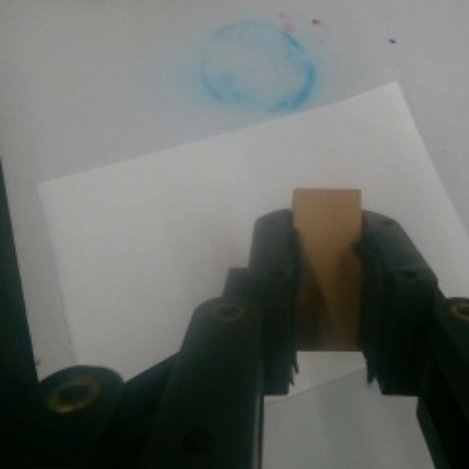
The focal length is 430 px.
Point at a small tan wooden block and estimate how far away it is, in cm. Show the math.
Pixel: (325, 208)
Opposite edges: (327, 190), (327, 348)
Size in pixels = 348 - 190 = 158 px
Real size: about 3.7 cm
Depth = focal length * real size / size in pixels = 430 * 3.7 / 158 = 10.1 cm
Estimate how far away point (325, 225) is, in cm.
9.9
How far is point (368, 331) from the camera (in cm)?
8.8
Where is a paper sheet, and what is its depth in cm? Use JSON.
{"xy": [153, 215], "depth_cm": 15.7}
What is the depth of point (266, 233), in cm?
9.6
